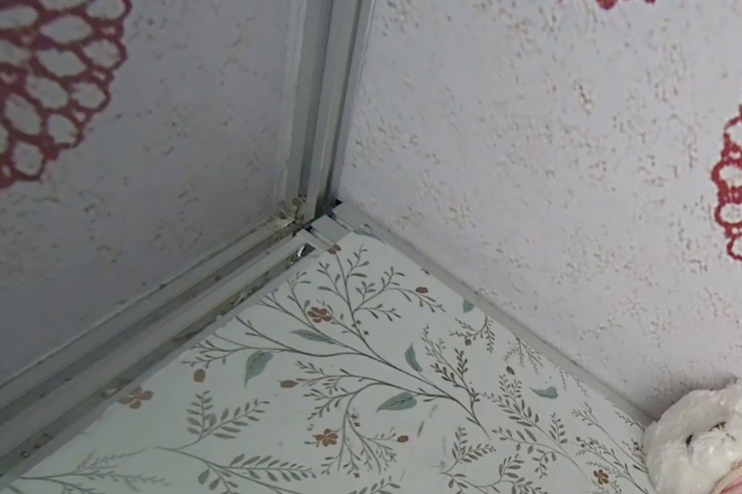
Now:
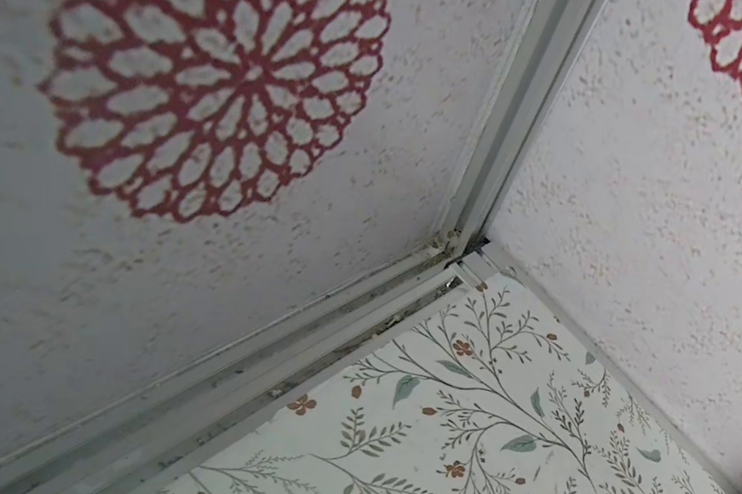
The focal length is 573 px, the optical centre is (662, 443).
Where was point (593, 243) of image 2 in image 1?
[445, 184]
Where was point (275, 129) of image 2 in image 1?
[11, 91]
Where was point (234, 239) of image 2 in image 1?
[8, 228]
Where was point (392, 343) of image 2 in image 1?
[235, 320]
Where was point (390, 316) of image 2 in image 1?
[234, 294]
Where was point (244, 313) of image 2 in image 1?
[56, 314]
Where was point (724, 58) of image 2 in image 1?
out of view
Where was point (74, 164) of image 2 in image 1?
out of view
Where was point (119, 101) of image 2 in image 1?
out of view
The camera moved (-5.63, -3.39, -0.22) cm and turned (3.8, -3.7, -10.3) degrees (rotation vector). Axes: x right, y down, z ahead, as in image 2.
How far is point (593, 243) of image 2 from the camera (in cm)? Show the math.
Same point in image 1: (445, 184)
Lens distortion: small, but non-square pixels can throw off triangulation
Depth by eye ≈ 53.8 cm
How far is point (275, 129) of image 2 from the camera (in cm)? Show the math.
Same point in image 1: (11, 91)
Lens distortion: small, but non-square pixels can throw off triangulation
Depth by eye ≈ 30.7 cm
